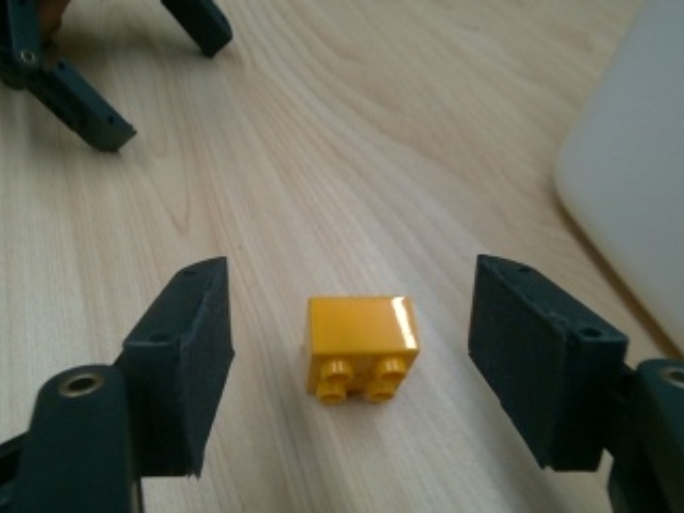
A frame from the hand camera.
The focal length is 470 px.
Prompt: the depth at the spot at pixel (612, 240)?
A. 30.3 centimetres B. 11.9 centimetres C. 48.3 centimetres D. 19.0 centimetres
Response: D

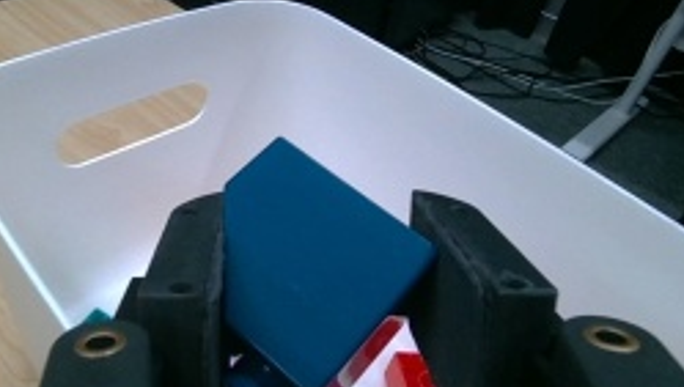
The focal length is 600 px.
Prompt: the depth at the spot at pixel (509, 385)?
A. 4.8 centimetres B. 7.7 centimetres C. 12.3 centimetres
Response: B

